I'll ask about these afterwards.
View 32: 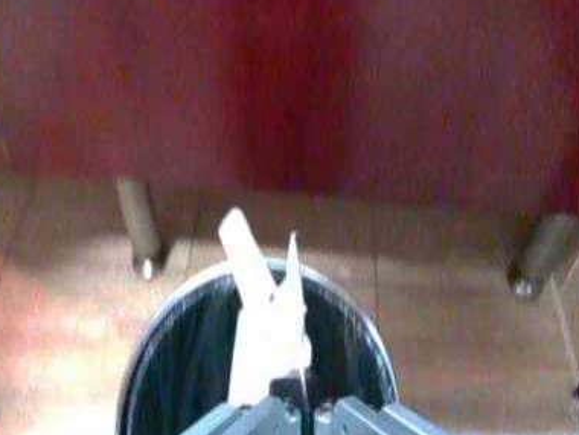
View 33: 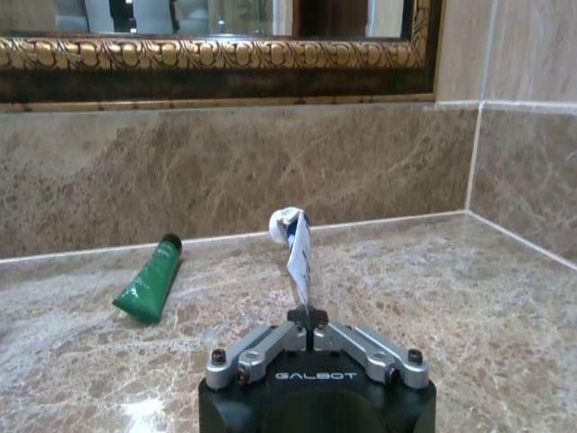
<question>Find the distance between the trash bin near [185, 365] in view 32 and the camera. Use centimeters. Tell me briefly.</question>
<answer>Maybe 45.4 cm.</answer>
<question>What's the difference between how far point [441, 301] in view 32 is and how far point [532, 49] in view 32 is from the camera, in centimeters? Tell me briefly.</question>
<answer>My estimate is 28.0 cm.</answer>
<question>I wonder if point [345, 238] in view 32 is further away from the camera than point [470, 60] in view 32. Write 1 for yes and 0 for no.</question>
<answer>1</answer>
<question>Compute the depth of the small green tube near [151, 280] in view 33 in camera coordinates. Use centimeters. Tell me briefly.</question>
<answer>I'd say 26.6 cm.</answer>
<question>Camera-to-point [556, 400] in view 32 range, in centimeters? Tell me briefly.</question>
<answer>68.3 cm.</answer>
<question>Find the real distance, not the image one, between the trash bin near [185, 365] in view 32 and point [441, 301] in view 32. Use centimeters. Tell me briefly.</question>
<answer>Close to 45.2 cm.</answer>
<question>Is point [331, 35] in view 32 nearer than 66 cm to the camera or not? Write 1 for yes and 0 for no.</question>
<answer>1</answer>
